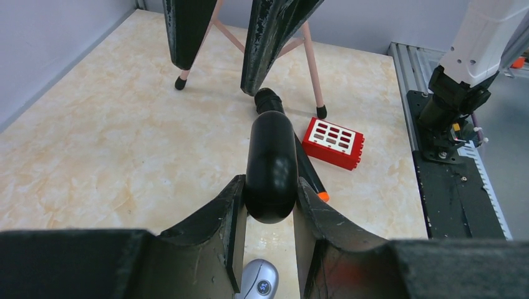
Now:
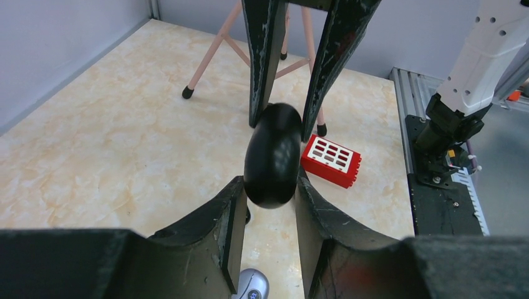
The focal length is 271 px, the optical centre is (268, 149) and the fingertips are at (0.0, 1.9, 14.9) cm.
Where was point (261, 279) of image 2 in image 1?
[269, 269]
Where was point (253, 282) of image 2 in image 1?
[262, 272]
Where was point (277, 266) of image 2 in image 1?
[285, 255]
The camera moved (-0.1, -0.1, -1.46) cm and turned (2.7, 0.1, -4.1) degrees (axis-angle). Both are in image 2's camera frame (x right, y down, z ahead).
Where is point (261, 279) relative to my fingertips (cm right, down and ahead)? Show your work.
Match in image 1: (269, 269)
Lens distortion: small
Corrected for the turn = (269, 269) rotated by (-2.7, -0.1, 4.1) degrees = (259, 284)
Shift in y = 284 - 279 = 5 px, too small to triangulate
Depth by eye ≈ 33.8 cm
Right of the camera ≈ -1.0 cm
Down from the camera ≈ 16.4 cm
Offset = (right, down, depth) - fingertips = (-1.0, 16.4, 33.8) - (0.0, 1.9, 14.9) = (-1.0, 14.5, 18.9) cm
Between the fingers? no
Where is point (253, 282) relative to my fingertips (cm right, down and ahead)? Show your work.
Match in image 1: (262, 272)
Lens distortion: small
Corrected for the turn = (262, 272) rotated by (-2.7, -0.1, 4.1) degrees = (252, 287)
Shift in y = 287 - 282 = 5 px, too small to triangulate
Depth by eye ≈ 33.3 cm
Right of the camera ≈ -1.9 cm
Down from the camera ≈ 16.5 cm
Offset = (right, down, depth) - fingertips = (-1.9, 16.5, 33.3) - (0.0, 1.9, 14.9) = (-1.9, 14.6, 18.4) cm
Between the fingers? no
